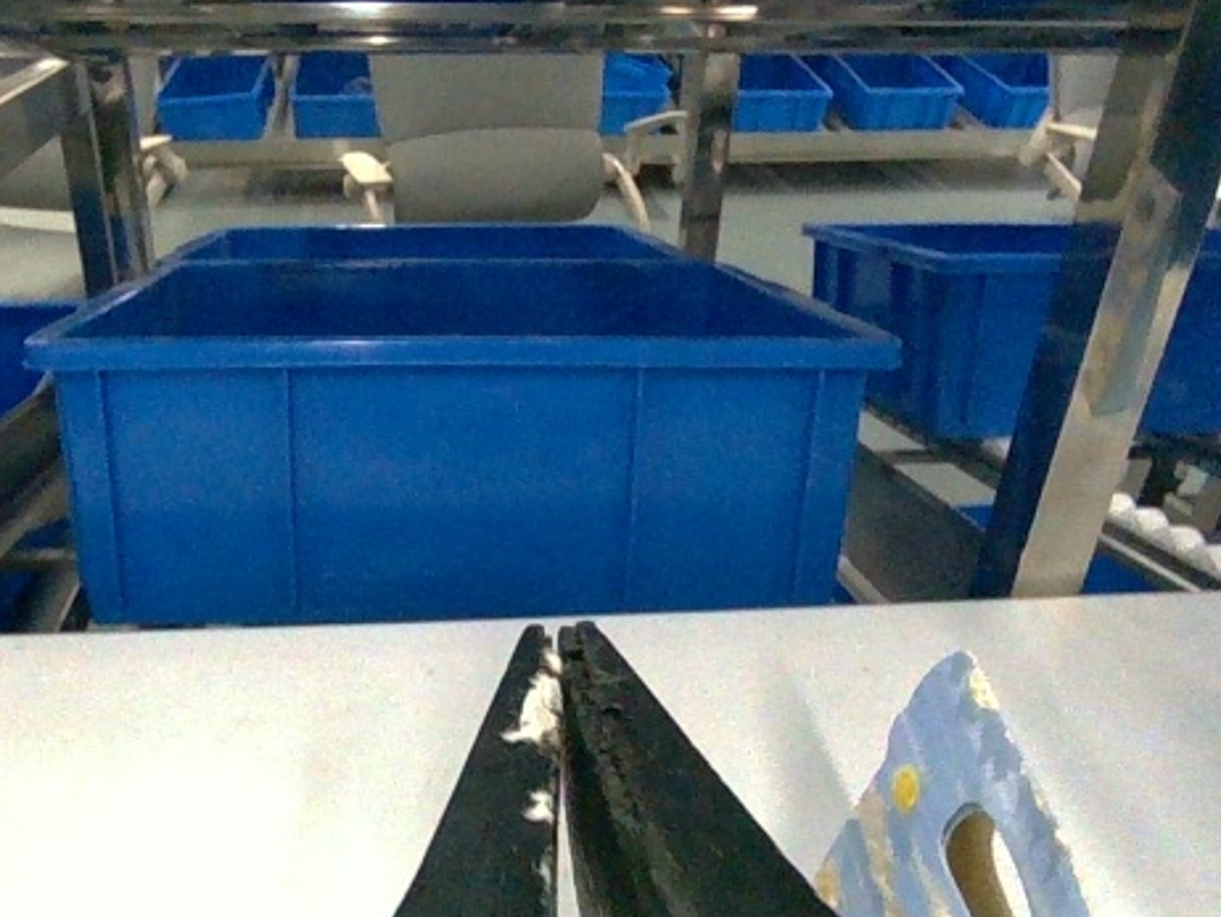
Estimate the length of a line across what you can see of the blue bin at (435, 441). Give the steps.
Real span ≈ 44.2 cm
Endpoints: (65, 443), (855, 439)
Span in pixels = sqrt((855 - 65)^2 + (443 - 439)^2) = 790 px
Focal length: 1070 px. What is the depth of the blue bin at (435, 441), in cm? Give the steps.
Distance = focal length * real span / span in pixels = 1070 * 44.2 / 790 = 59.9 cm
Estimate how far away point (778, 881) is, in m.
0.069
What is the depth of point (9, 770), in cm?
45.5
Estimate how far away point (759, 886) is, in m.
0.068
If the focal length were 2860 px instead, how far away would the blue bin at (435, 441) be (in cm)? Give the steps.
Distance = focal length * real span / span in pixels = 2860 * 44.2 / 790 = 160.0 cm
